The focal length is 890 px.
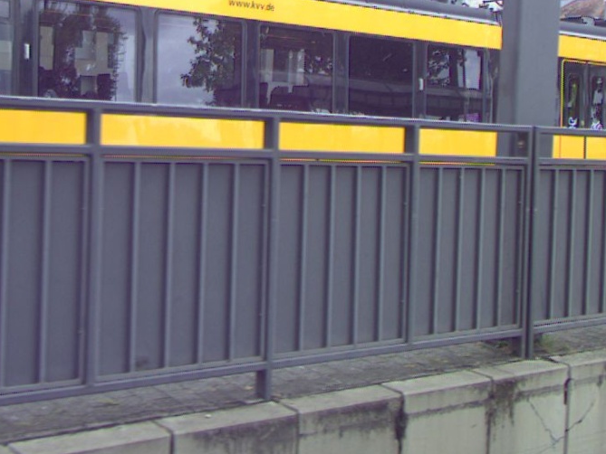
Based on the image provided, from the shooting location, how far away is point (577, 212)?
4347 mm

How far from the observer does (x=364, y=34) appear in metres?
14.3

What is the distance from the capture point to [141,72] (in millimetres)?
11573

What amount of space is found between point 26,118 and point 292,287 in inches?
324

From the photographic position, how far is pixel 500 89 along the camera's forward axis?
412cm

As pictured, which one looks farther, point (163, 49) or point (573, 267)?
point (163, 49)

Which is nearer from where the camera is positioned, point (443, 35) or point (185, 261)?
point (185, 261)

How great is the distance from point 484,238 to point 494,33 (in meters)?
0.88

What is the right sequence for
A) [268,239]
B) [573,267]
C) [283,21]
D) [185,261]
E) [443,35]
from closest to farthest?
1. [185,261]
2. [268,239]
3. [573,267]
4. [283,21]
5. [443,35]

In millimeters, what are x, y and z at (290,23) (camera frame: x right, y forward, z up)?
(-205, 13329, 2906)

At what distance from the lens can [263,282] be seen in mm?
3060

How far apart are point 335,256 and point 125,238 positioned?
2.90 feet

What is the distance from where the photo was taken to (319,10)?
1367 centimetres

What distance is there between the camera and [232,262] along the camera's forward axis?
9.87 ft

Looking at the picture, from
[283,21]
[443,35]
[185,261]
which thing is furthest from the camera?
[443,35]

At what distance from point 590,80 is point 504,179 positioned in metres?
15.8

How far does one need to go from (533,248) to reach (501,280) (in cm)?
29

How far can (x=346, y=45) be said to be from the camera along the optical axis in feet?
46.2

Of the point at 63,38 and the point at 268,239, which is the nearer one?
the point at 268,239

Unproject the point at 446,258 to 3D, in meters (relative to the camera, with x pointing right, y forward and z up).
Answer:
(0.55, 3.75, -0.11)

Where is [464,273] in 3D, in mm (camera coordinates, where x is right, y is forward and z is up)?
(635, 3851, -176)

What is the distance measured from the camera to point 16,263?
249 centimetres

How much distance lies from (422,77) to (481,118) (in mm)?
11798
